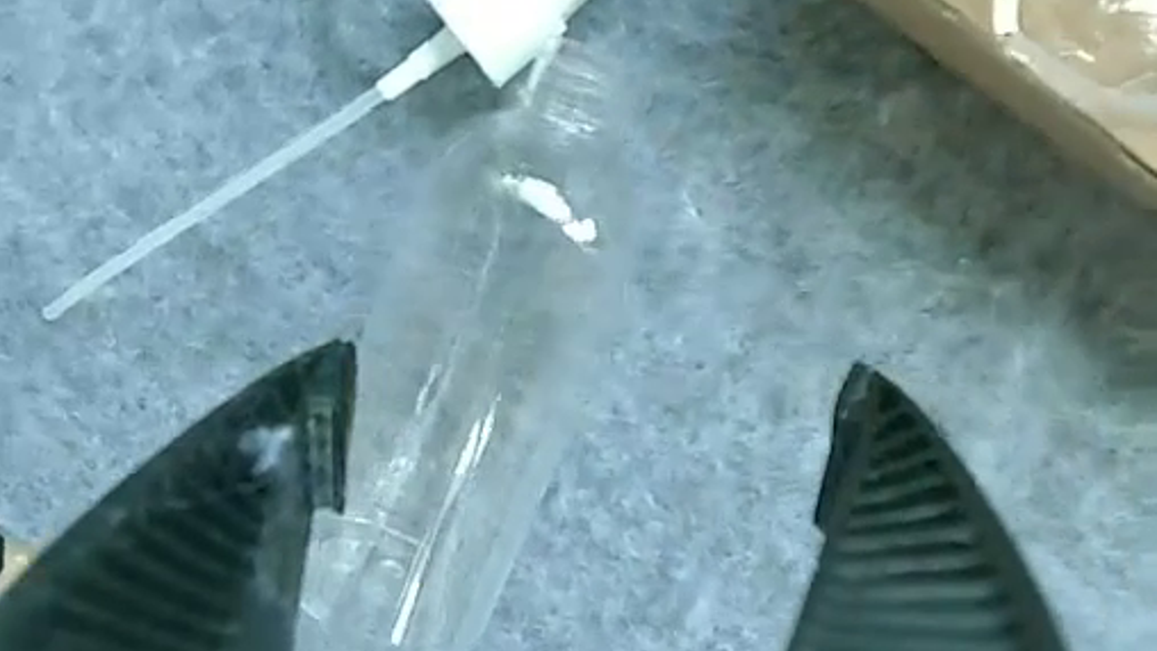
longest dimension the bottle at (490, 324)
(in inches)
5.2 in

